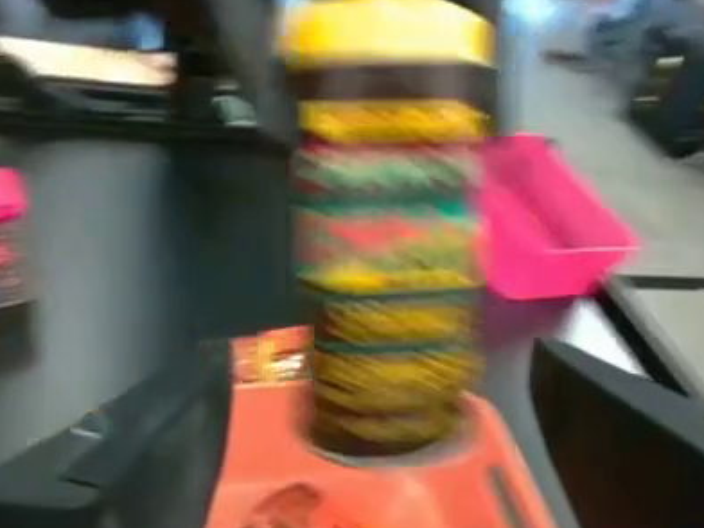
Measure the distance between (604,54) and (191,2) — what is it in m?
4.26

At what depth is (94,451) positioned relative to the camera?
63 mm

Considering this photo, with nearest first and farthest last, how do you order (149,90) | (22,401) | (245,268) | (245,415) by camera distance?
(245,415) → (22,401) → (245,268) → (149,90)

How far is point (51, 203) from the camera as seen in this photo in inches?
18.64

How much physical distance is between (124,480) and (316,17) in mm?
106

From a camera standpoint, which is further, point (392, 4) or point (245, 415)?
point (245, 415)

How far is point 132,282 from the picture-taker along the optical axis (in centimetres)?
43.3

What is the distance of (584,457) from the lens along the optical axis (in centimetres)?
8.8

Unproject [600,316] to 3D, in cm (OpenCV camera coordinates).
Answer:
(23.1, 4.9, 54.4)

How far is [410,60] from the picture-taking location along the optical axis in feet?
0.42

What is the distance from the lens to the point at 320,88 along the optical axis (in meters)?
0.13

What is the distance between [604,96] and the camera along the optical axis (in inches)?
138.64

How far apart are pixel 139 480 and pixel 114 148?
54.5 cm

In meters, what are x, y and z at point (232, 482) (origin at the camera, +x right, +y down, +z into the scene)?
(-0.068, 0.123, 0.328)

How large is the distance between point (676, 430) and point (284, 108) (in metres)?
0.10

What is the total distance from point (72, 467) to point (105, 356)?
1.146ft

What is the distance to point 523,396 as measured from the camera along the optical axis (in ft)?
1.47

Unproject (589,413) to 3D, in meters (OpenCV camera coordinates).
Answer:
(0.035, 0.022, 0.087)

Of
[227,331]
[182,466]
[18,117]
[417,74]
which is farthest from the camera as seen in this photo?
[18,117]

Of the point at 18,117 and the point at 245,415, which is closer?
the point at 245,415

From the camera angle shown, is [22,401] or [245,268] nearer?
[22,401]

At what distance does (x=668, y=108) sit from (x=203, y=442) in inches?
142.76

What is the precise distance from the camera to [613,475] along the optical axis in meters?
0.08
